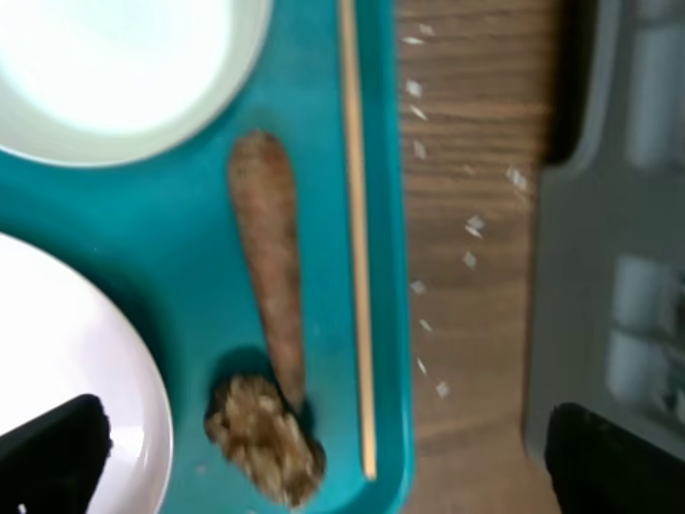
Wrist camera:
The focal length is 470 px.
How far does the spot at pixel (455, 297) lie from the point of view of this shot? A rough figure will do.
Roughly 24 cm.
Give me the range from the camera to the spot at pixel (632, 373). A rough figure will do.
It's about 19 cm away.
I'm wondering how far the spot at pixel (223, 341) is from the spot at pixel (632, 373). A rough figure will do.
Around 17 cm, point to point.
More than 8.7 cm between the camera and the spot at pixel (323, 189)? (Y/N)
Y
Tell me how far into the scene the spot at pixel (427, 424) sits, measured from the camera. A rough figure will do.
Somewhere near 25 cm.
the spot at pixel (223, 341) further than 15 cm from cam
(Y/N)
Y
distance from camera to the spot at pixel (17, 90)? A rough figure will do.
I'd estimate 17 cm.
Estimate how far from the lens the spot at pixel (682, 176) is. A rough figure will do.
16 cm, roughly.
